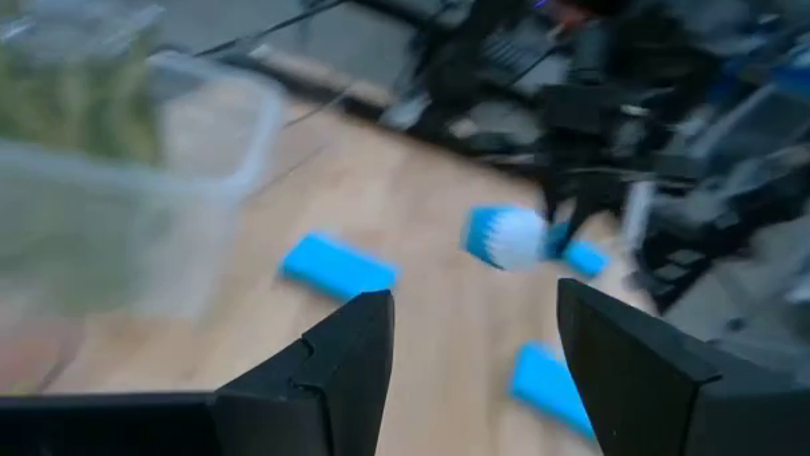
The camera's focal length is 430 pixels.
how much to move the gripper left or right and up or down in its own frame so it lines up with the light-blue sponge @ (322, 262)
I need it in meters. left: 0.118 m / down: 0.130 m
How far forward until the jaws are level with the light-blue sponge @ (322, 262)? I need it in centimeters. 29.0 cm
